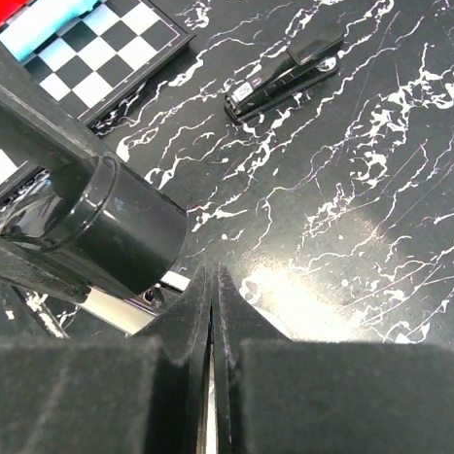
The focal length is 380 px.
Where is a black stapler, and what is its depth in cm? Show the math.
Pixel: (309, 60)
Endpoints: (235, 122), (342, 30)
Span in pixels = √((342 − 235)² + (122 − 30)²) = 141 px
Physical span ≈ 15.0 cm
Distance from the camera = focal length × physical span / span in pixels = 380 × 15.0 / 141 = 40.4 cm
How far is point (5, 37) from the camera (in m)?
0.438
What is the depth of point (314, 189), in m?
0.428
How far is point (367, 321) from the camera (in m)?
0.390
